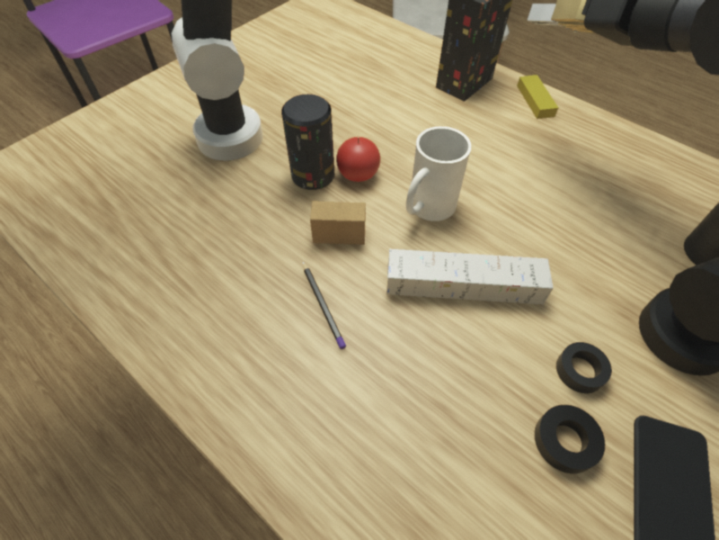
1. how far is it the box at (338, 222) to the can at (309, 140)
In inches, please.
around 4.6 inches
2. I want to know how far point (212, 70) is from point (709, 490). In inches, please.
around 28.8 inches
3. Depth of the can at (309, 140) from the viewer? In inches, please.
around 24.6 inches
4. Tell me the distance from the camera to the box at (338, 222). In inches, please.
around 24.0 inches
5. What distance separates point (212, 70) from the camera? In inches, please.
around 24.5 inches
